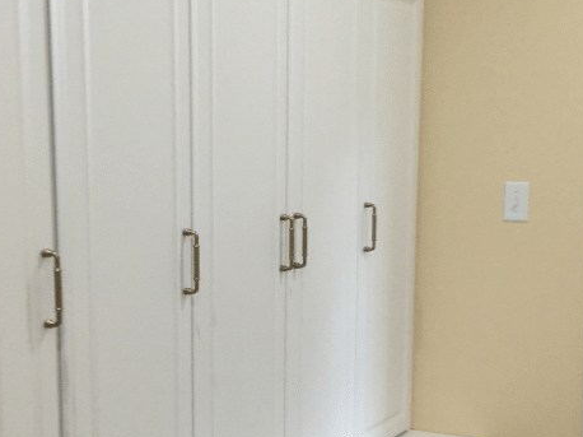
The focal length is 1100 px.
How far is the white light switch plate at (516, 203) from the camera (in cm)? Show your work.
Edges: (517, 181), (515, 221)
Physical size ≈ 12.1 cm
Apparent size = √((517 − 515)² + (221 − 181)²) = 40 px
Distance = focal length × physical size / apparent size = 1100 × 12.1 / 40 = 332.8 cm
